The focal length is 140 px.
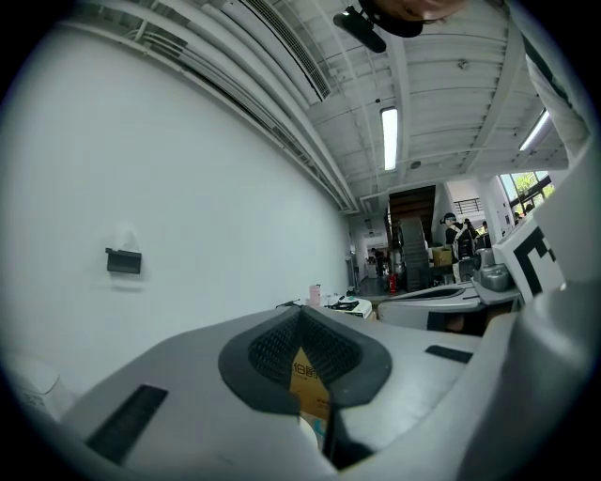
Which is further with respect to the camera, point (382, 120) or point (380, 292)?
point (380, 292)

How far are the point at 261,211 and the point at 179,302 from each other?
0.969 meters

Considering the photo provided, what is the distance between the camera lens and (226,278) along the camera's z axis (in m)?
0.904

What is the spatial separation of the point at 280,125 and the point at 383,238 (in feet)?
13.252

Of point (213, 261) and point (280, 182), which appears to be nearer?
point (213, 261)

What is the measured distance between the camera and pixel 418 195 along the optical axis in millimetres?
3020

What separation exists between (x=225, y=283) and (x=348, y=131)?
2428 mm

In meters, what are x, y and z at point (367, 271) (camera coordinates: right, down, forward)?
(2.241, 1.081, 4.273)

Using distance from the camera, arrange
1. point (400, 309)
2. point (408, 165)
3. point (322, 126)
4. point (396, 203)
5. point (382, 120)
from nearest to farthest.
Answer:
1. point (400, 309)
2. point (382, 120)
3. point (322, 126)
4. point (408, 165)
5. point (396, 203)

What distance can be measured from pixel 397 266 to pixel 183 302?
445.0cm

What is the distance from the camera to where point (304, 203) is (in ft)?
6.844

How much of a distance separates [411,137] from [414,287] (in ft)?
9.588

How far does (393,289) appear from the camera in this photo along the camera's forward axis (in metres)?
2.879

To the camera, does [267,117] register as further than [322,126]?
No

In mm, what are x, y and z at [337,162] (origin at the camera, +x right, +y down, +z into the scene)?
(728, -1436, 2411)

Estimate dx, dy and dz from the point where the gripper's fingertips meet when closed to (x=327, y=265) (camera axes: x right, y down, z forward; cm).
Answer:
(50.2, 42.2, 235.8)

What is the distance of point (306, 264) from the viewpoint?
6.126ft

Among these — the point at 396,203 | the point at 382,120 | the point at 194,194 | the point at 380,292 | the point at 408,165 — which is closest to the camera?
the point at 194,194

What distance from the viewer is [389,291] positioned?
2.903 m

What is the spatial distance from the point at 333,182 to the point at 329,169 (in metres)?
0.311

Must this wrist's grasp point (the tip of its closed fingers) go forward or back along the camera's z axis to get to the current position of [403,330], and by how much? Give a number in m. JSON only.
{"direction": "back", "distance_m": 0.049}

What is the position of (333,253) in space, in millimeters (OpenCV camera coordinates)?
(723, 297, 2848)

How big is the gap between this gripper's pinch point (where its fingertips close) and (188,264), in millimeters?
885

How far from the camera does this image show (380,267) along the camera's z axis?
13.369 feet

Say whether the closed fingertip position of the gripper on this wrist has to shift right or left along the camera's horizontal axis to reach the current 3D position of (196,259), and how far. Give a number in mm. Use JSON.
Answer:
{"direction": "left", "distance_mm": 627}

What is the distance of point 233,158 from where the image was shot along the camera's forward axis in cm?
107.0

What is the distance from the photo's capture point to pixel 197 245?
0.767 metres
